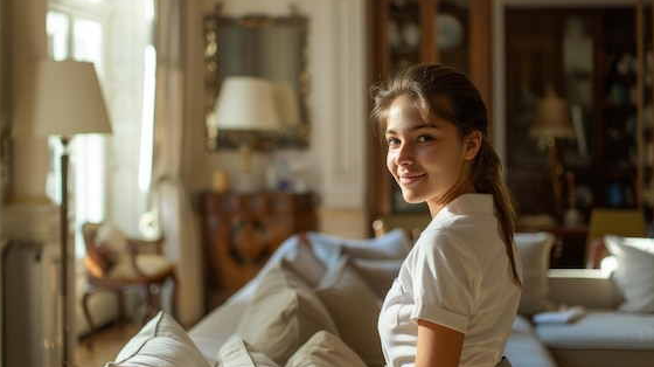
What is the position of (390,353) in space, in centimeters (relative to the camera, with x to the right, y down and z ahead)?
(10, 27, 160)

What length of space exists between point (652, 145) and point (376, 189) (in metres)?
1.97

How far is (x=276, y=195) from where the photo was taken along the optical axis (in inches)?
300

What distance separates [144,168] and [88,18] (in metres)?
1.13

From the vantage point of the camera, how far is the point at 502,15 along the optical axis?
8406 millimetres

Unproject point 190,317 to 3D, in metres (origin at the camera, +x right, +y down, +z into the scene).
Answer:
(-1.01, 0.99, 7.46)

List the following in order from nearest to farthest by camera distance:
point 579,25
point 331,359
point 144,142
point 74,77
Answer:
point 331,359
point 74,77
point 144,142
point 579,25

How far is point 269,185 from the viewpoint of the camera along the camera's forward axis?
25.9 feet

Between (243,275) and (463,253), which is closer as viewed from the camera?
(463,253)

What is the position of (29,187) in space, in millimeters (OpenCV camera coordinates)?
(-1303, 18, 4412)

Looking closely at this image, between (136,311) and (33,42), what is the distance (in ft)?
10.8

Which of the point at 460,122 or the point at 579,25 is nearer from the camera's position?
the point at 460,122

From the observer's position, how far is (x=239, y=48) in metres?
8.05

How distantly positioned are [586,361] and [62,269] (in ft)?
7.83

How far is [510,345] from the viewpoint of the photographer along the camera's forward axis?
4235mm

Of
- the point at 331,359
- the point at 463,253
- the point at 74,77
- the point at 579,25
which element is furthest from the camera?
the point at 579,25

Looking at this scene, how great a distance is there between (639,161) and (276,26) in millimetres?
2955

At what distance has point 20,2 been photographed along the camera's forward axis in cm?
439

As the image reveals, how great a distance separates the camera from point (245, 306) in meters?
4.14

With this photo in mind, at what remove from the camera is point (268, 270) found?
160 inches

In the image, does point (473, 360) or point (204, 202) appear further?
point (204, 202)

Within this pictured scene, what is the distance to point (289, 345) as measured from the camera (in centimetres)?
279

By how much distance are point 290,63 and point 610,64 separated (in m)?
2.73
